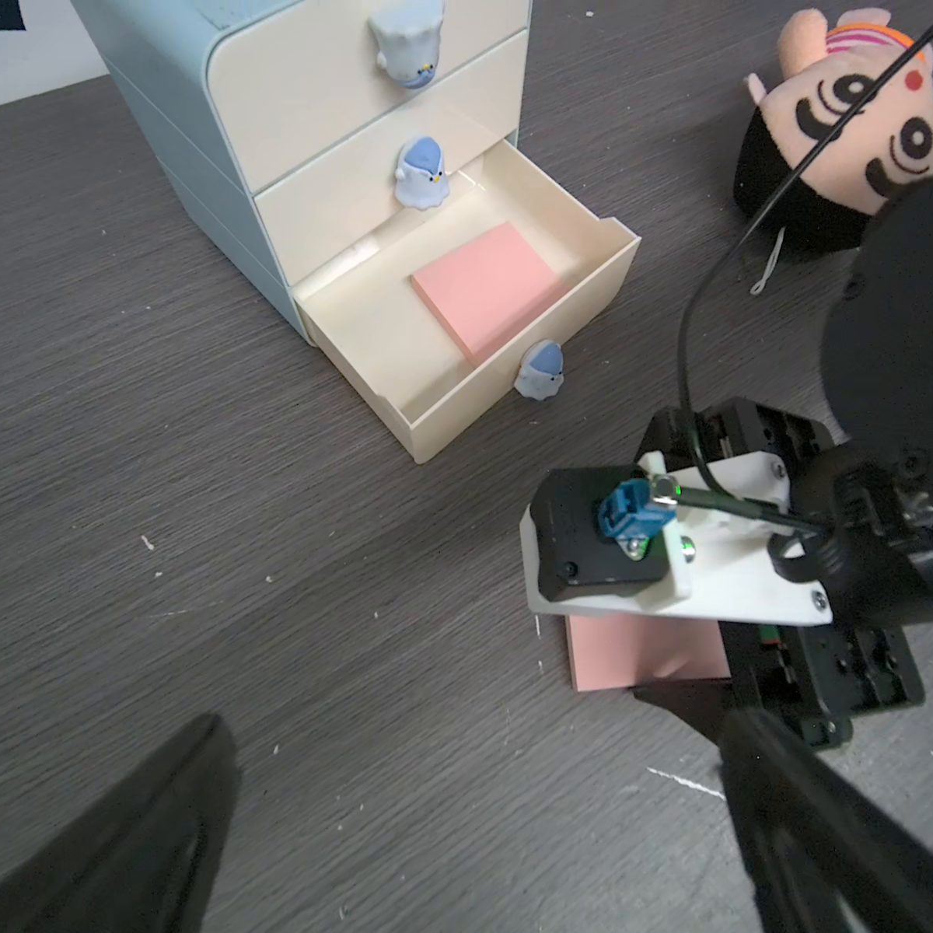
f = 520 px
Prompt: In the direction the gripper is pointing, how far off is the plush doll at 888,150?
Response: 26.7 cm.

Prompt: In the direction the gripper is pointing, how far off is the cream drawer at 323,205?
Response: 20.5 cm.

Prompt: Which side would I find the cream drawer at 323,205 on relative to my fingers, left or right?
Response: Left.

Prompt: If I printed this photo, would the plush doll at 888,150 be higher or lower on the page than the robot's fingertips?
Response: Higher.

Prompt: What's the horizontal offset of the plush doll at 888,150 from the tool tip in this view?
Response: Right: 23.5 cm.

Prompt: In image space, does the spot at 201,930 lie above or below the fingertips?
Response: Below.

